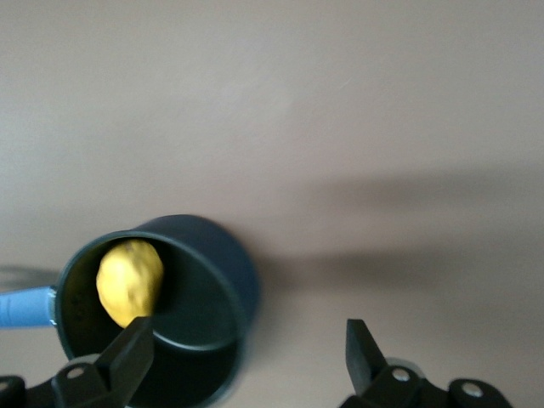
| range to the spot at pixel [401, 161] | 30 centimeters. |
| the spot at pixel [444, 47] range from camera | 27 centimeters. |
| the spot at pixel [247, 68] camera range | 30 centimeters. |
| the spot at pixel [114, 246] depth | 29 centimeters. |
